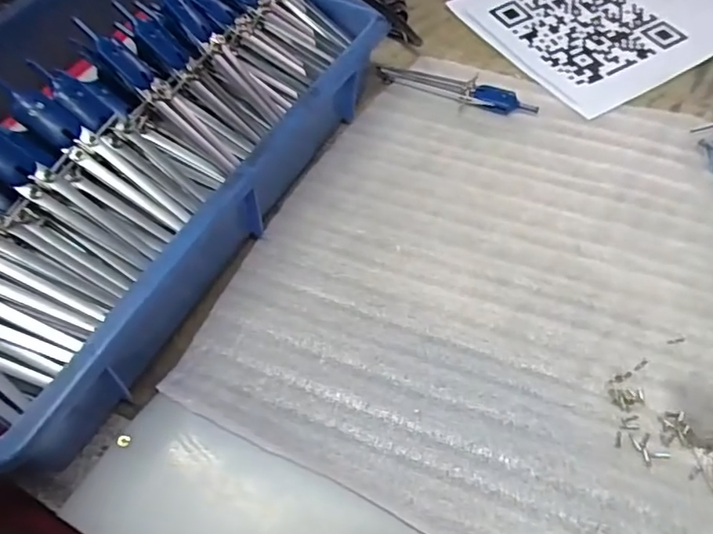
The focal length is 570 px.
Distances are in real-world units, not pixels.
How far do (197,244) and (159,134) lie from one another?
0.10 m

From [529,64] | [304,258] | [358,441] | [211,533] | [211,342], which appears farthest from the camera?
[529,64]

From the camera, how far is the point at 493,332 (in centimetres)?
39.5

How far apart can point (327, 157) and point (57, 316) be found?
249mm

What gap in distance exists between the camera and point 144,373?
36.9 cm

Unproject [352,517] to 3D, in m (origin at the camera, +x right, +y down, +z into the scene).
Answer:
(-0.002, 0.142, 0.326)

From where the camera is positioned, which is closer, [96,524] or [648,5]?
[96,524]

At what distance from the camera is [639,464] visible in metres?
0.34

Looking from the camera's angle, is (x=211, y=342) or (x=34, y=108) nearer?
(x=34, y=108)

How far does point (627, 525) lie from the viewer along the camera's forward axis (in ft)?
1.07

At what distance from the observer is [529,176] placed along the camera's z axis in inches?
18.85

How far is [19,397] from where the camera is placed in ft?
1.06

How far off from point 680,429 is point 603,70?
35.7 centimetres

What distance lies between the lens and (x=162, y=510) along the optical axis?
320 millimetres

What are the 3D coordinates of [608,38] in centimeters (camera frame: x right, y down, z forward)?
(25.8, -23.4, 58.8)

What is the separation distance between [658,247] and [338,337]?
0.829ft

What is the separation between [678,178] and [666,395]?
202 millimetres

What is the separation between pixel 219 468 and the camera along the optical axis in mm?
336

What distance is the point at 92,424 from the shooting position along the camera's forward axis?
0.36 metres

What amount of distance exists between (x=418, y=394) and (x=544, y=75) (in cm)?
35.5

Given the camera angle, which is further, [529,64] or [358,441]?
[529,64]

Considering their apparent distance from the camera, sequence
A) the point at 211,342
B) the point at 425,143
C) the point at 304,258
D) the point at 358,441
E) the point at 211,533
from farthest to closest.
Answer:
the point at 425,143, the point at 304,258, the point at 211,342, the point at 358,441, the point at 211,533

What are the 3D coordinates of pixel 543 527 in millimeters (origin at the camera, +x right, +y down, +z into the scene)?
(105, 147, 324)
